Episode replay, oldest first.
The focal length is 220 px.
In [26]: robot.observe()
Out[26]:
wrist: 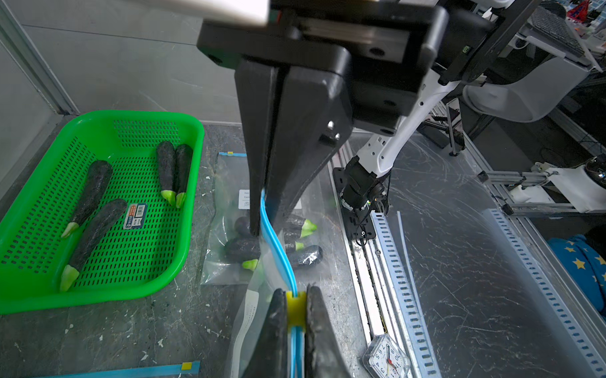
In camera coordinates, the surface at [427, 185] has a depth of 26.5 inches.
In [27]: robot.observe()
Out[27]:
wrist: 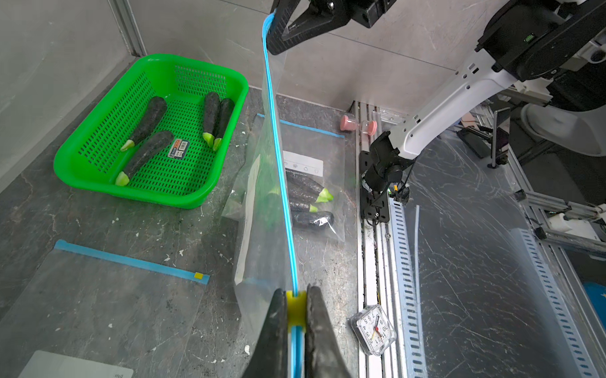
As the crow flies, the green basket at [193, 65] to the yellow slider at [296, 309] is 25.5 inches.
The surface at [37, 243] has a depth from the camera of 14.9 inches.
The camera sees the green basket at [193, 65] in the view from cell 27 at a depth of 21.9 inches.
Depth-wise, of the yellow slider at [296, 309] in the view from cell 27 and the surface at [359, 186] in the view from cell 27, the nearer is the yellow slider at [296, 309] in the view from cell 27.
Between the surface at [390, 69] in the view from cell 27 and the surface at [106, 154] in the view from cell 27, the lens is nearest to the surface at [106, 154] in the view from cell 27.
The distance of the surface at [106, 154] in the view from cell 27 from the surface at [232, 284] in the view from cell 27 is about 14.2 inches.
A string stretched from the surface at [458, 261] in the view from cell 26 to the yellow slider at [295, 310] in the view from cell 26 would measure 24.0 inches.
